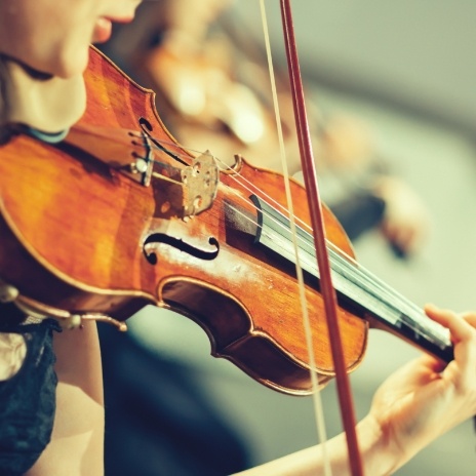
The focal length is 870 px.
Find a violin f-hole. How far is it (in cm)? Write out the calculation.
Pixel: (179, 246)
Endpoints: (143, 245), (219, 249)
Size in the image = sqrt((219 - 143)**2 + (249 - 245)**2) = 76 px
Physical size ~ 4.5 cm
Distance = focal length * physical size / size in the image = 870 * 4.5 / 76 = 51.5 cm
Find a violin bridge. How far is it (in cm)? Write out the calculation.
Pixel: (199, 184)
Endpoints: (192, 215), (207, 151)
Size in the image = sqrt((207 - 192)**2 + (215 - 151)**2) = 66 px
Physical size ~ 4.0 cm
Distance = focal length * physical size / size in the image = 870 * 4.0 / 66 = 52.7 cm
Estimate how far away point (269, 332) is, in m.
0.548
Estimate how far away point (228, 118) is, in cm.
75.1
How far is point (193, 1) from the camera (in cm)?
77.6
